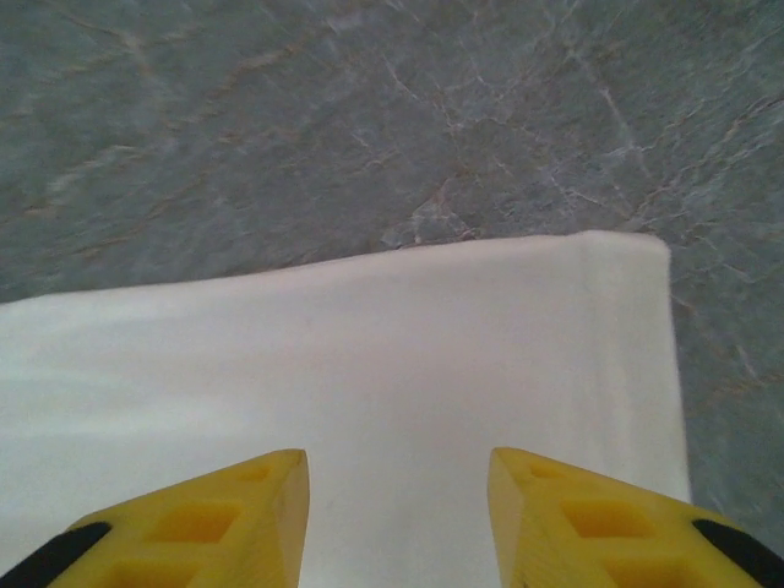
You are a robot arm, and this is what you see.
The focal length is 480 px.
How far away is the white cloth @ (x=368, y=357) from the hand's fingertips?
[A] 4.2 cm
[B] 10.1 cm
[C] 6.5 cm
C
